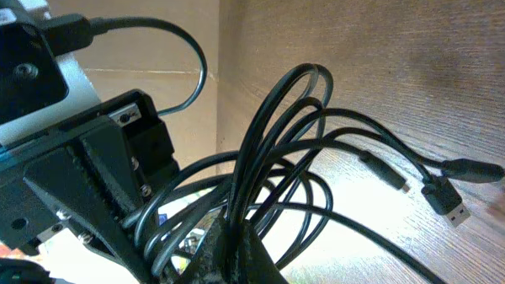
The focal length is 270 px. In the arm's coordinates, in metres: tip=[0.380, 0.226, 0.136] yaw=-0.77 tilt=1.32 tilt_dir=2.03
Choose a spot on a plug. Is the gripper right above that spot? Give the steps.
Plug: at (438, 191)
Going straight down, the gripper lands: right of the image
Gap right in the image ≈ -0.033 m
Gap up in the image ≈ -0.007 m
Image right, in the arm's axes = (cos(yaw), sin(yaw)) = (cos(-0.77), sin(-0.77)) = (0.718, -0.696)
Image up, in the arm's axes = (-sin(yaw), cos(yaw)) = (0.696, 0.718)
Move = gap right × image right + gap up × image up = -0.033 × (0.718, -0.696) + (-0.007) × (0.696, 0.718) = (-0.029, 0.018) m
New position = tip + move = (0.380, 0.226) + (-0.029, 0.018) = (0.351, 0.244) m
Length of the move = √((-0.029)² + 0.018²) = 0.034 m
Lined up (within 0.02 m)? 0.034 ≥ 0.02, so no
